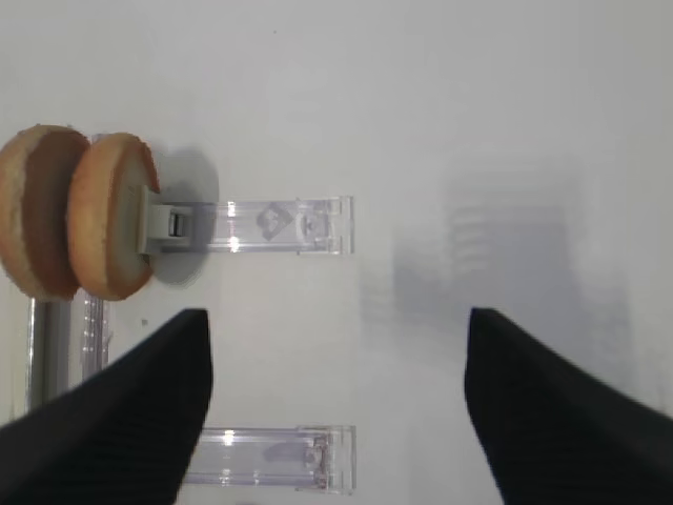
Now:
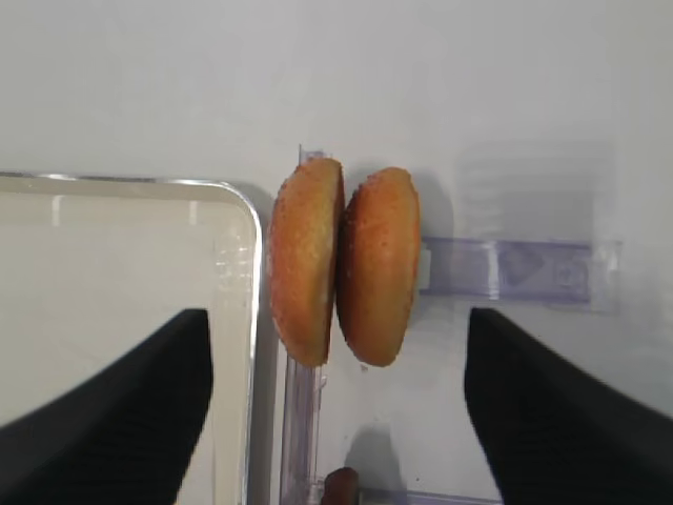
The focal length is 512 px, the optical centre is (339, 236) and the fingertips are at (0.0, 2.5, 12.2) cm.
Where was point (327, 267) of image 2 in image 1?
[19, 204]
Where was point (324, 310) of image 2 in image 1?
[21, 241]
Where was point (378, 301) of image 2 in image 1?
[79, 235]
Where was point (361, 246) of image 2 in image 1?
[71, 193]
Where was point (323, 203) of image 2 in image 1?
[18, 152]
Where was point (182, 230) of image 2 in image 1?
out of view
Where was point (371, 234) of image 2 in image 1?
[77, 181]
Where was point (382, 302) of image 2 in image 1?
[82, 235]
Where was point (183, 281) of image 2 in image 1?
out of view
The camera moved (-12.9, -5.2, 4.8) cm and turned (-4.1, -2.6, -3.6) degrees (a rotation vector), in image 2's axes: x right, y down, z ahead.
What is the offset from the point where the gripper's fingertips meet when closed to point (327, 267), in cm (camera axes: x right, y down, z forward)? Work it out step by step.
Same point in image 1: (19, 204)
Lens distortion: small
With the camera's turn undone = (19, 204) rotated by (4.1, 2.6, 3.6) degrees = (52, 149)
Shift in x = 52 - 327 = -275 px
Pixels from centre = 52 - 339 = -287 px
Depth = (focal length × move right - pixels from centre × move ahead) / shift = (512 × (-12.9) - (-287) × 4.8) / (-275) = (-6604.8 - (-1377.6)) / (-275) = -5227.2 / (-275) = 19.0 cm
Right of the camera = (x - centre x) × depth / focal length = (327 - 339) × 19.0 / 512 = -0.4 cm
Down from the camera = (y - centre y) × depth / focal length = (267 - 236) × 19.0 / 512 = 1.2 cm
From the fingertips = (right, down, depth) - fingertips = (-0.4, 1.2, 19.0) - (0.0, 2.5, 12.2) = (-0.4, -1.3, 6.8) cm
Is that point where the fingertips would close? no
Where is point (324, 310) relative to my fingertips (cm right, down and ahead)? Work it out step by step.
Same point in image 1: (21, 241)
Lens distortion: small
With the camera's turn undone = (21, 241) rotated by (4.1, 2.6, 3.6) degrees = (53, 186)
Shift in x = 53 - 324 = -271 px
Pixels from centre = 53 - 339 = -286 px
Depth = (focal length × move right - pixels from centre × move ahead) / shift = (512 × (-12.9) - (-286) × 4.8) / (-271) = (-6604.8 - (-1372.8)) / (-271) = -5232 / (-271) = 19.3 cm
Right of the camera = (x - centre x) × depth / focal length = (324 - 339) × 19.3 / 512 = -0.6 cm
Down from the camera = (y - centre y) × depth / focal length = (310 - 236) × 19.3 / 512 = 2.8 cm
From the fingertips = (right, down, depth) - fingertips = (-0.6, 2.8, 19.3) - (0.0, 2.5, 12.2) = (-0.6, 0.3, 7.1) cm
Is that point where the fingertips would close? no
